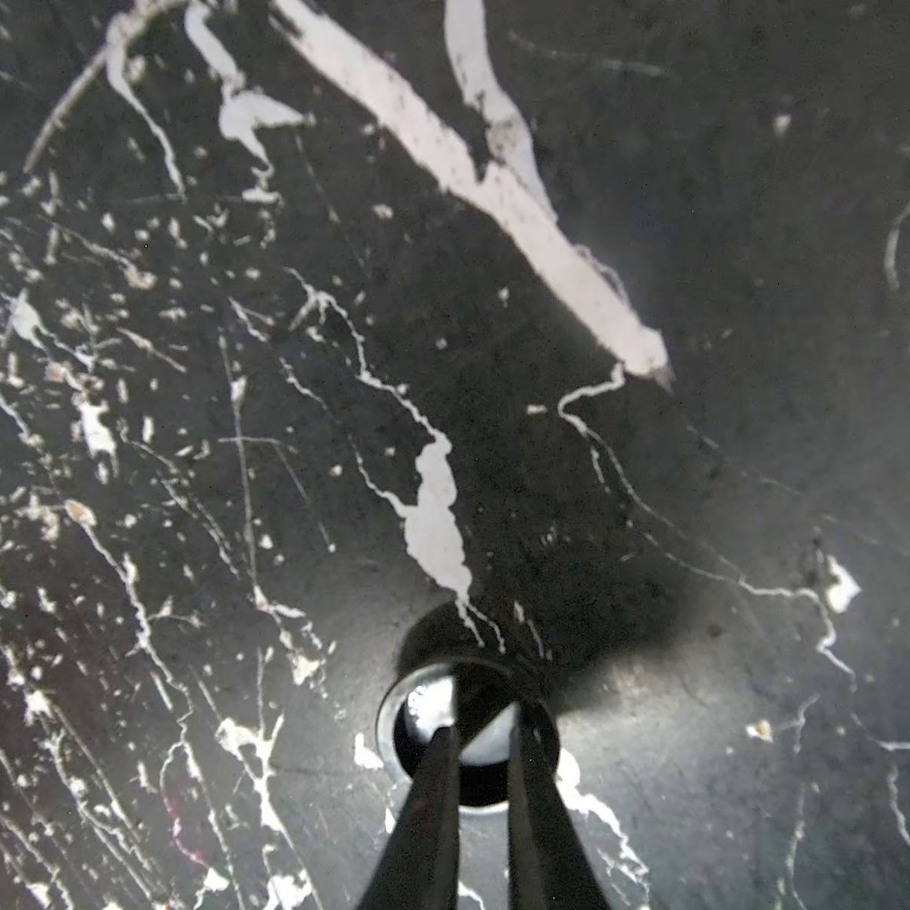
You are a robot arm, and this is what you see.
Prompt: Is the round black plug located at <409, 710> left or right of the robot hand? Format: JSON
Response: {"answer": "left"}

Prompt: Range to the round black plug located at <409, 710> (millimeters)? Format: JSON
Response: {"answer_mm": 105}

